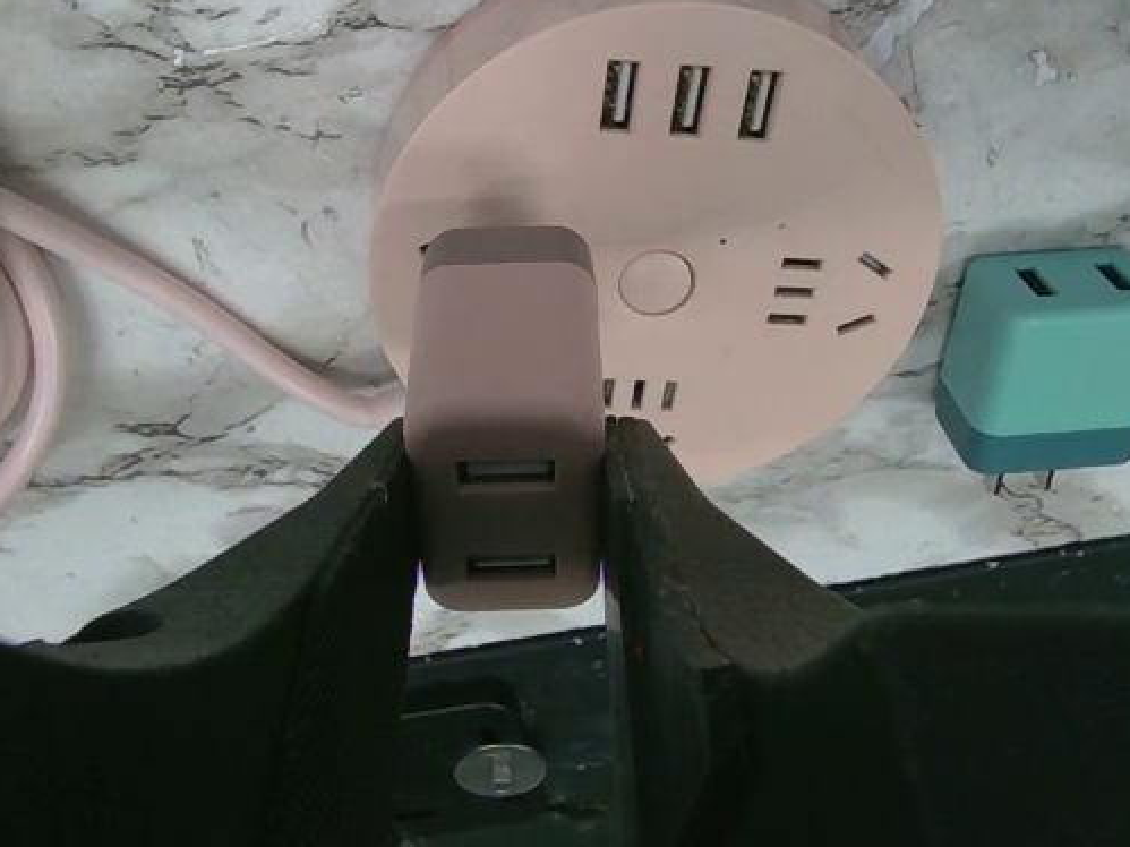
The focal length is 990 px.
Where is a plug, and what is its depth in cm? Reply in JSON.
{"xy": [1065, 327], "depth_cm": 20.3}
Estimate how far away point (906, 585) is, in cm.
28.7
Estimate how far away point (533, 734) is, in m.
0.318
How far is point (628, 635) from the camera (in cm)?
9.6
